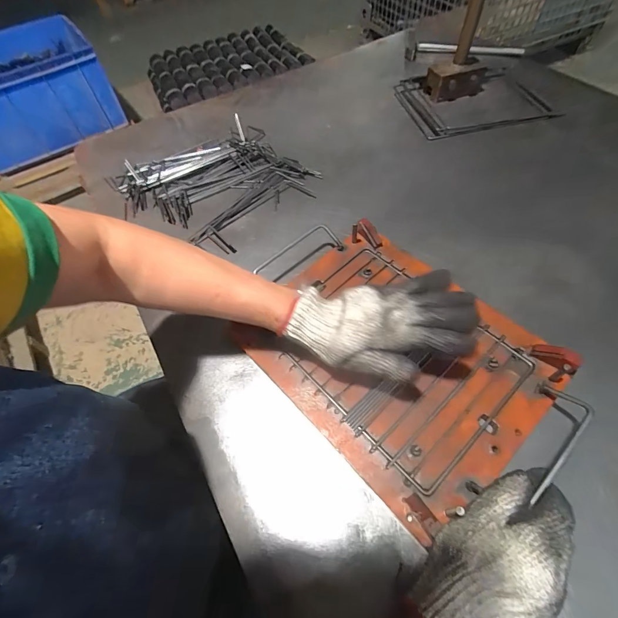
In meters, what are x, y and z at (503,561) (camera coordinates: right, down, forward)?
(0.137, 0.178, 0.241)

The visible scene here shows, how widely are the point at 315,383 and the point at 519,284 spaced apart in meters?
0.301

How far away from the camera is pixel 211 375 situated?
41.1 centimetres

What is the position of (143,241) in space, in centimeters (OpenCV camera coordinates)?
(-14.6, -6.0, 30.3)

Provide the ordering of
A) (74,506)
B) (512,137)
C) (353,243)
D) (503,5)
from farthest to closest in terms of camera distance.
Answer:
(503,5), (512,137), (353,243), (74,506)

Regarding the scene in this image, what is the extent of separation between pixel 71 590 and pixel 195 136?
72.4cm

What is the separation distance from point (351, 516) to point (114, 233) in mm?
334

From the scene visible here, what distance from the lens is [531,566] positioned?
23.7cm

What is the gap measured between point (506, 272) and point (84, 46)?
89.48 inches

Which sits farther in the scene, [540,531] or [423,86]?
[423,86]

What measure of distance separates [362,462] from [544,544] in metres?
0.148

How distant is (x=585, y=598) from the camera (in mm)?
281

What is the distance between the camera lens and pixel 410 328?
33.1cm

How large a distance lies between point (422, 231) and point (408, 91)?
42.1 cm

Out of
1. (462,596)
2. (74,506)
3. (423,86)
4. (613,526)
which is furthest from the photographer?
(423,86)

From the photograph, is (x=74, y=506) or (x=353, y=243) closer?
(x=74, y=506)

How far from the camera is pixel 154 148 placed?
0.703 meters

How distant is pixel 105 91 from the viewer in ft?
5.686

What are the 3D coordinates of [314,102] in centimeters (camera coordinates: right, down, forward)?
(1.2, -45.3, 75.2)

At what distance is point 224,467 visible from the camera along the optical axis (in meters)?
0.357

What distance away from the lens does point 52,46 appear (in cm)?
189.9

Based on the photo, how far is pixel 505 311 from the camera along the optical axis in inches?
16.97

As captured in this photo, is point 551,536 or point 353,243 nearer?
point 551,536
